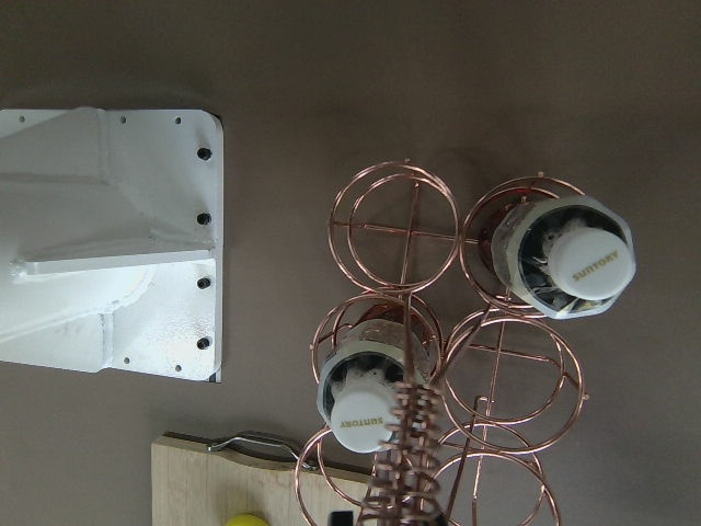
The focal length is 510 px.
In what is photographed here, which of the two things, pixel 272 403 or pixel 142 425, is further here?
pixel 142 425

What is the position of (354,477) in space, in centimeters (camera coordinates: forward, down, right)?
(48.2, 20.0, 0.3)

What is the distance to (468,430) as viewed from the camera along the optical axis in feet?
1.501

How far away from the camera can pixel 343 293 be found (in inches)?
18.54

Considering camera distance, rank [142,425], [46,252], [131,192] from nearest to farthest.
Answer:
1. [46,252]
2. [131,192]
3. [142,425]

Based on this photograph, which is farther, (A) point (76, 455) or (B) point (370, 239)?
(A) point (76, 455)

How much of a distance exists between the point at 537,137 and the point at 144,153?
1.162 feet

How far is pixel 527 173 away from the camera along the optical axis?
1.367ft

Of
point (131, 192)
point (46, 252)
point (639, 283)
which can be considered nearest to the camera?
point (46, 252)

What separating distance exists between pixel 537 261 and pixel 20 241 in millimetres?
355

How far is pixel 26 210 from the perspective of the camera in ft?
1.271

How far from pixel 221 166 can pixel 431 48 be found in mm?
214

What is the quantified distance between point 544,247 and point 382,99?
214 mm

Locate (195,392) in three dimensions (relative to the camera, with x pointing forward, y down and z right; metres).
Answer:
(0.526, 0.131, -0.160)

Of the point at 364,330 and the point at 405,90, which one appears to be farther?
the point at 405,90

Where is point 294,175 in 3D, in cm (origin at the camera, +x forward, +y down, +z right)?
(46.6, -8.2, -5.2)

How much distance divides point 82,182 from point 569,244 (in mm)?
411

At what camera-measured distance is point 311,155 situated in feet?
1.505

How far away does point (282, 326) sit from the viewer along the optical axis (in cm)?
49.0

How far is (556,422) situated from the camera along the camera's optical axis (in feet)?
1.445

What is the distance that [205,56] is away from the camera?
0.470m

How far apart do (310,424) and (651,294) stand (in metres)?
0.323

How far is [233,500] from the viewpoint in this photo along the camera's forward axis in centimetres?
51.2
